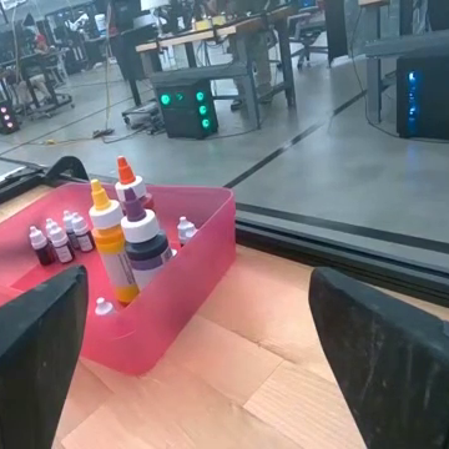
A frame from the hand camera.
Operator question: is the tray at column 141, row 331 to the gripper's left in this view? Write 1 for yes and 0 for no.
1
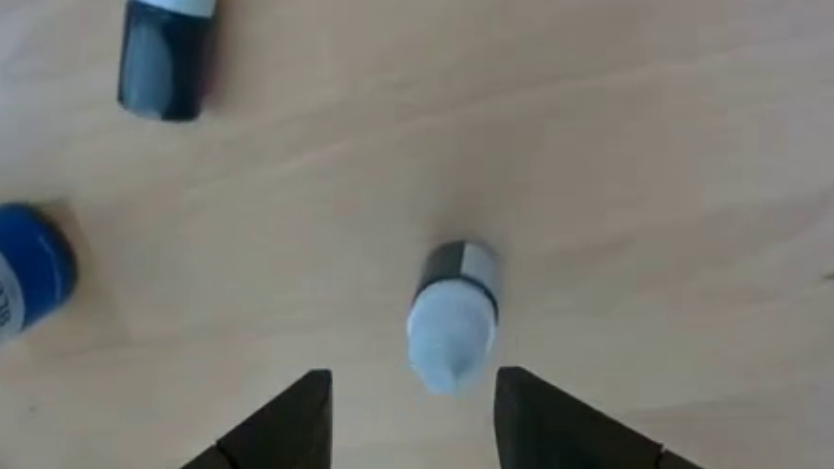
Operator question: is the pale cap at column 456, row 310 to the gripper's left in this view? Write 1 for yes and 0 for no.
0
